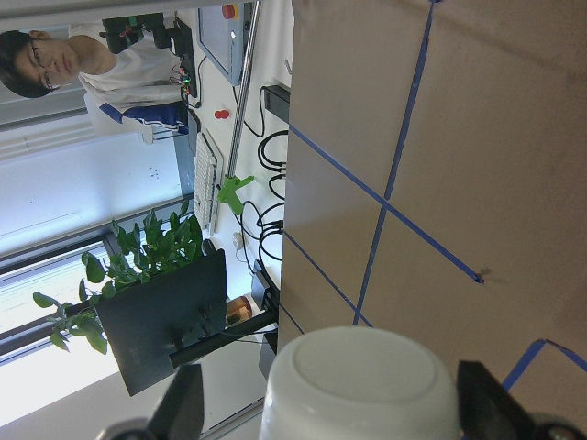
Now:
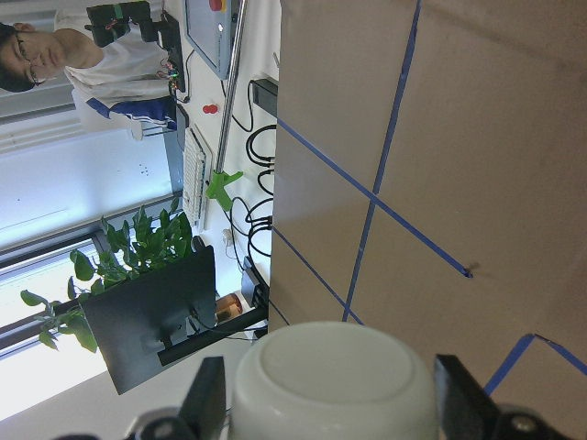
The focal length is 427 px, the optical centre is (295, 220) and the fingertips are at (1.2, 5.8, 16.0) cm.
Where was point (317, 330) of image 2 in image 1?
[344, 334]
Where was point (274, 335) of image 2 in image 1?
[303, 339]
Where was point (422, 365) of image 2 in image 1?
[443, 367]
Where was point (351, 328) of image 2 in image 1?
[376, 333]
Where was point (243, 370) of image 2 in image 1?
[277, 371]
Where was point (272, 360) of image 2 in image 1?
[304, 362]
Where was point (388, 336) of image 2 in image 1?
[410, 341]
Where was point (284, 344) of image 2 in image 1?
[314, 347]
